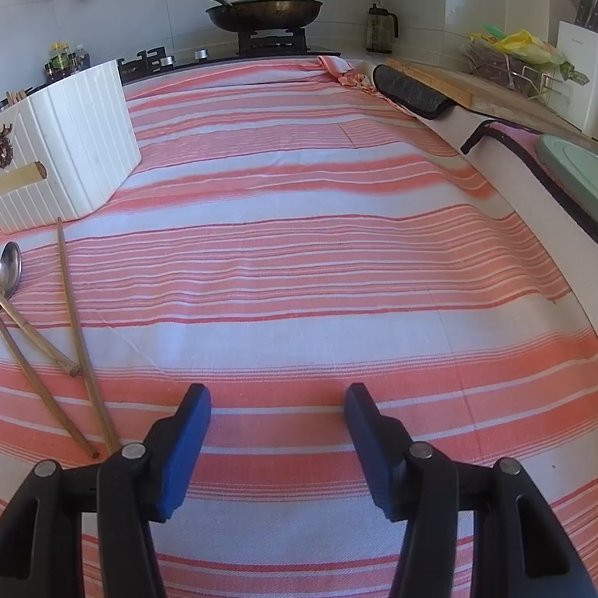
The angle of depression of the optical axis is 50 deg.
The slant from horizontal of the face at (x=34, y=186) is 90 deg.
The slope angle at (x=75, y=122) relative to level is 89 deg.
